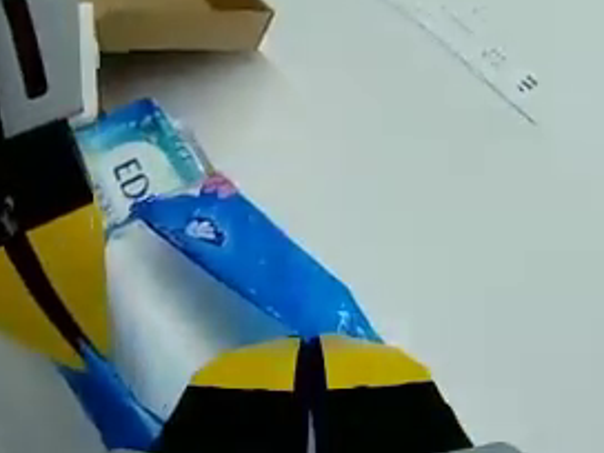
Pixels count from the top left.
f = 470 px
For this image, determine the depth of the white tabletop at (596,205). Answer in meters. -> In this image, the depth of the white tabletop at (596,205) is roughly 0.313 m.
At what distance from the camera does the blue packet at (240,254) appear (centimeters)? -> The blue packet at (240,254) lies at roughly 15.5 cm from the camera.
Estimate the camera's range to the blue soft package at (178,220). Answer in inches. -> The depth of the blue soft package at (178,220) is 6.3 in.
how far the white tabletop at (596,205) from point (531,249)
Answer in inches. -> The 3D distance between the white tabletop at (596,205) and point (531,249) comes to 3.0 in.
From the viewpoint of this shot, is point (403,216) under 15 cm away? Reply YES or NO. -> NO
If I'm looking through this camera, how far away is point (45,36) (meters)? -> The range from the camera to point (45,36) is 0.091 m.
